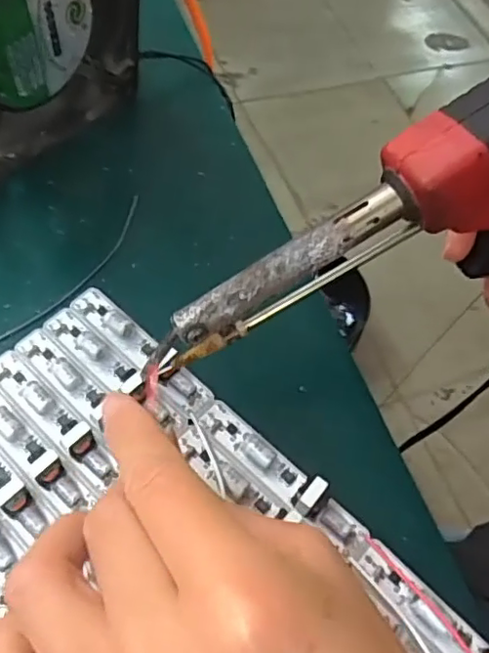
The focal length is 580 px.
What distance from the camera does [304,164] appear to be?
1.34m

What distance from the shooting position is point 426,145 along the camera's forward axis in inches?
7.33

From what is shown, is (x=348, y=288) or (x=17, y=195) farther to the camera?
(x=348, y=288)

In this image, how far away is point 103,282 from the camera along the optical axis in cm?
25.7

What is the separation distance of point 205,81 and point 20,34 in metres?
0.12

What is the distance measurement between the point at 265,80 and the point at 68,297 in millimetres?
1359

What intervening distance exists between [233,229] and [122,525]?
0.18 metres

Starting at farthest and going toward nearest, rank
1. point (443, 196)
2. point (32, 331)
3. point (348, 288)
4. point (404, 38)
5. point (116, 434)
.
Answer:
point (404, 38), point (348, 288), point (32, 331), point (443, 196), point (116, 434)

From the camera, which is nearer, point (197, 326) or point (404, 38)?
point (197, 326)

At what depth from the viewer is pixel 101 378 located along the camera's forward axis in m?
0.23

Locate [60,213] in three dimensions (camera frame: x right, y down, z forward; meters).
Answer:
(-0.089, -0.054, 0.272)

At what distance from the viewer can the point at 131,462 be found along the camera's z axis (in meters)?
0.15

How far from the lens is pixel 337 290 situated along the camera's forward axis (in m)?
1.01

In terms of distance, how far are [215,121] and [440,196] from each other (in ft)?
0.56

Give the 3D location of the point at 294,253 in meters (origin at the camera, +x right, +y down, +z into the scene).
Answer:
(0.016, -0.024, 0.195)

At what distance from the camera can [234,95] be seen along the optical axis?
57.11 inches

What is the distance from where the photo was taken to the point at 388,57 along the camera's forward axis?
1557 mm

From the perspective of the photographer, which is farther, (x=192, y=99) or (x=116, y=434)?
(x=192, y=99)

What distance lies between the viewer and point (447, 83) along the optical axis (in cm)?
156.6

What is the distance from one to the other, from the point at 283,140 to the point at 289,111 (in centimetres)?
10.1

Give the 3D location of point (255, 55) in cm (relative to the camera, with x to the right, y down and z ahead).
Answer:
(2.1, -68.6, 149.1)

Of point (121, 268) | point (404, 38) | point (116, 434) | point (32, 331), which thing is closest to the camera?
point (116, 434)

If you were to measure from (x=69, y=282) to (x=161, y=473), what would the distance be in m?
0.14
